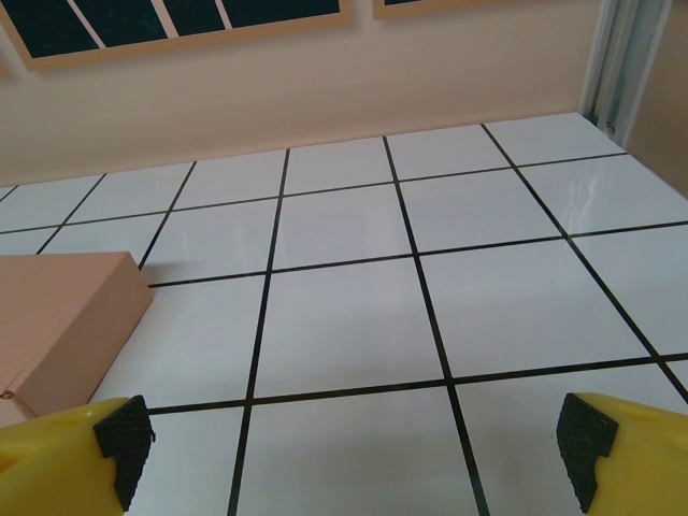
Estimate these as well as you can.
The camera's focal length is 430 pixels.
Query: How far does the back wall seen at (323,86) lie from the point of view of this shot (mm)?
Result: 439 mm
Query: Find the distance between pixel (442,355) and the camera. Report lengths in mm.
Result: 220 mm
Query: the depth at pixel (242,120) (mm)?
Result: 457 mm
Query: Tell me whether pixel (412,240) is closer to the camera than pixel (257,442). Yes or no?
Result: no
Query: Pixel (242,120) is how far from the back wall seen at (323,86) (mm)?
Result: 95 mm
Query: Report the depth value at pixel (263,190). Report lengths in mm.
Result: 379 mm
